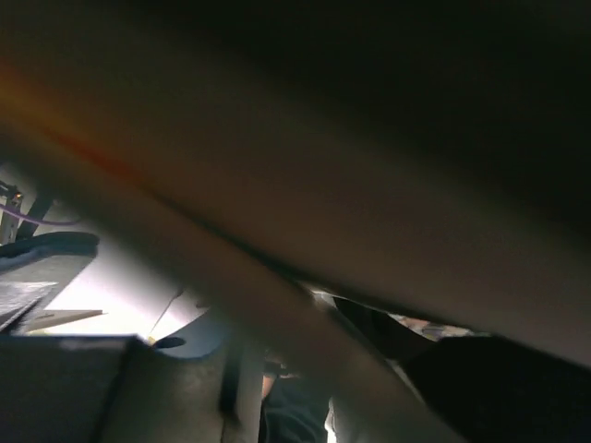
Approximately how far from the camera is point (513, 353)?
1.29 inches

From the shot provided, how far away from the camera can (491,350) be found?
3.3cm

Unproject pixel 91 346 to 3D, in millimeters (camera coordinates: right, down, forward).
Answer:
(-20, 11, 34)

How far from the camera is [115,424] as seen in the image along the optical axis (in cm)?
3.4

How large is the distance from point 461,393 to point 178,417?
0.124 ft

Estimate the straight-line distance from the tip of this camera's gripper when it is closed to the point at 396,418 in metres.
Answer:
0.10

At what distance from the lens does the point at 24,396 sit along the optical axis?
3.1 centimetres

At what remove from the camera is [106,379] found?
0.03 meters

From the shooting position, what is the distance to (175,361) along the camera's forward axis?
0.04 metres

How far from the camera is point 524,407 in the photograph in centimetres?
3.0

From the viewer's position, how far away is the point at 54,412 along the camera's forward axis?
0.03m

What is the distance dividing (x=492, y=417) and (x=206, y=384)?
0.04 m

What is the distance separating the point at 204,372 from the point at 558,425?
0.133 ft

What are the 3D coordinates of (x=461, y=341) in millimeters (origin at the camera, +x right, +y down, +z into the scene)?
(15, 11, 34)

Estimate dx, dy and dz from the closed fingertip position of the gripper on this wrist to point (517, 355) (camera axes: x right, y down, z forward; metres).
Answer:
(0.022, -0.008, -0.117)

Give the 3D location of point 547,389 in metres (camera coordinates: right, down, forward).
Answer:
(0.021, 0.014, 0.031)

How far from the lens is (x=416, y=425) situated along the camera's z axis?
3.9 centimetres

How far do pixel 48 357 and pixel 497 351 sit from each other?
0.04 meters
